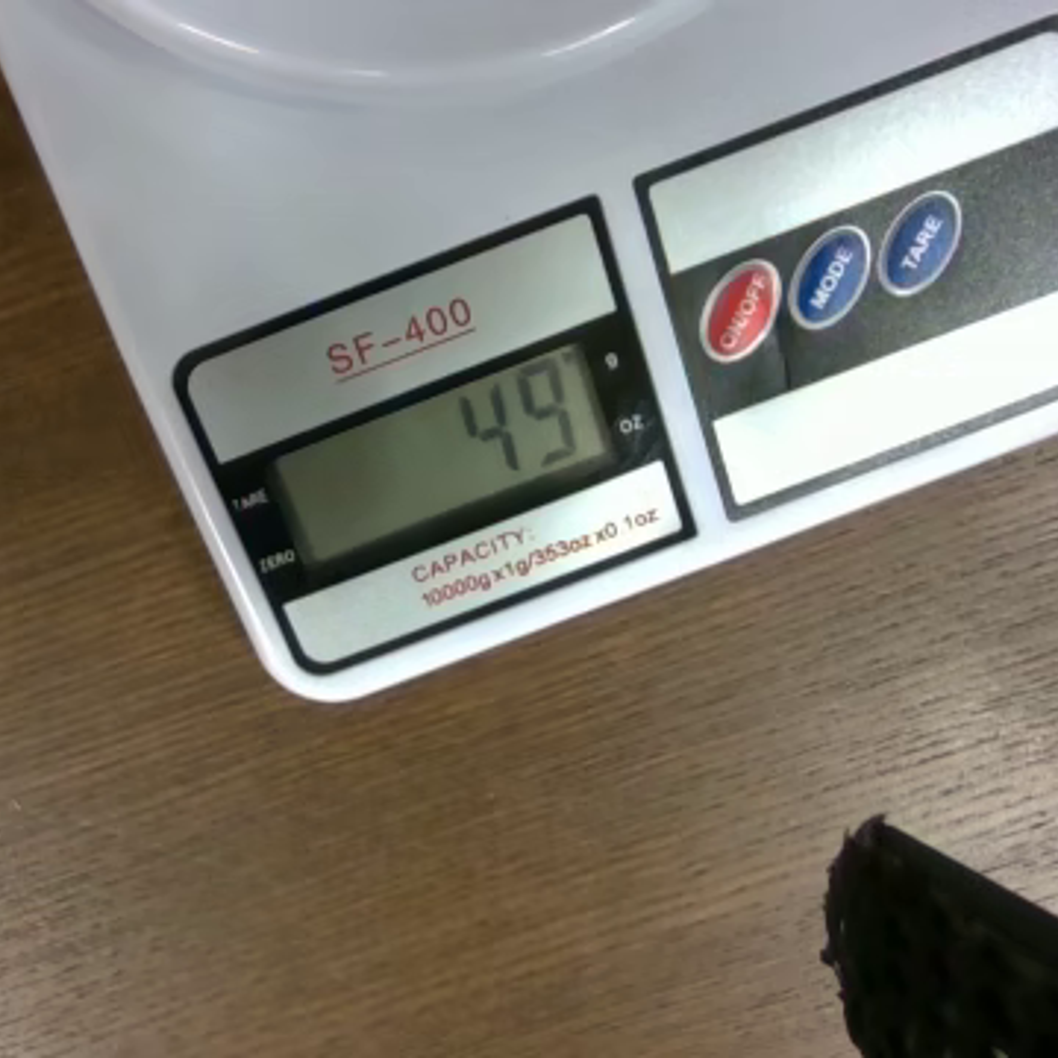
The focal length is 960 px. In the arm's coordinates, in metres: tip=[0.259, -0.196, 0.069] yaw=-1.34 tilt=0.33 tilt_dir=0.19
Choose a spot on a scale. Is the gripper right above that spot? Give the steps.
Scale: at (592, 280)
Where the gripper would land: (390, 686)
Offset right in the image ≈ 0.030 m
Offset up in the image ≈ 0.066 m
Image right, in the arm's axes = (cos(yaw), sin(yaw)) = (cos(-1.34), sin(-1.34)) = (0.229, -0.973)
Image up, in the arm's axes = (-sin(yaw), cos(yaw)) = (0.973, 0.229)
Move = offset right × image right + offset up × image up = 0.030 × (0.229, -0.973) + 0.066 × (0.973, 0.229) = (0.071, -0.014) m
Goal = tip + move = (0.259, -0.196) + (0.071, -0.014) = (0.330, -0.210) m
Distance to move = √(0.071² + (-0.014)²) = 0.072 m
Lined up (within 0.02 m)? 0.072 ≥ 0.02, so no
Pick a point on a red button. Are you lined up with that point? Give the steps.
Red button: at (742, 304)
Where the gripper would land: (390, 686)
Offset right in the image ≈ 0.054 m
Offset up in the image ≈ 0.063 m
Image right, in the arm's axes = (cos(yaw), sin(yaw)) = (cos(-1.34), sin(-1.34)) = (0.229, -0.973)
Image up, in the arm's axes = (-sin(yaw), cos(yaw)) = (0.973, 0.229)
Move = offset right × image right + offset up × image up = 0.054 × (0.229, -0.973) + 0.063 × (0.973, 0.229) = (0.074, -0.038) m
Goal = tip + move = (0.259, -0.196) + (0.074, -0.038) = (0.333, -0.234) m
Distance to move = √(0.074² + (-0.038)²) = 0.083 m
Lined up (within 0.02 m)? 0.083 ≥ 0.02, so no
